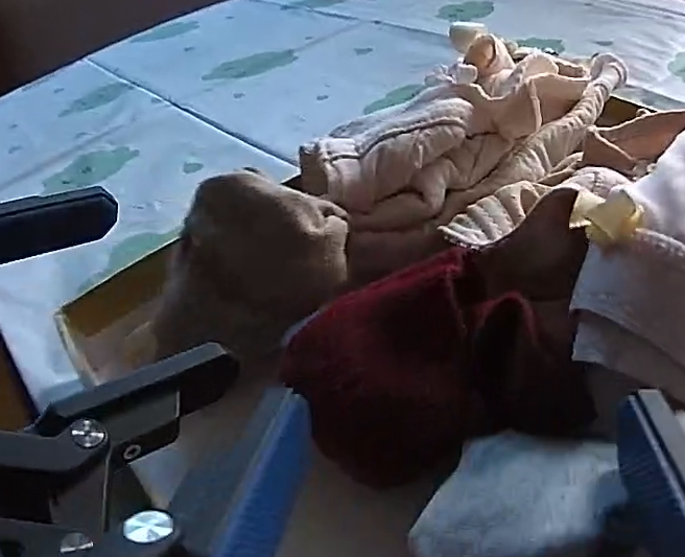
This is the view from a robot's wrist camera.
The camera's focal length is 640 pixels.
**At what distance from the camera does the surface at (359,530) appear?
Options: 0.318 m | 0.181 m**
0.181 m

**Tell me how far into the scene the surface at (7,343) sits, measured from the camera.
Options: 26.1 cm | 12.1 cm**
26.1 cm

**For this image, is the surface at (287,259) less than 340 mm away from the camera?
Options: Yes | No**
Yes

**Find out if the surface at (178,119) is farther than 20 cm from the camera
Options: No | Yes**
Yes

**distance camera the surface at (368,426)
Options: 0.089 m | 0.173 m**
0.173 m

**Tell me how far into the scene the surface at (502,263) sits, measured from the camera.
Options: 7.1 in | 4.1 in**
7.1 in

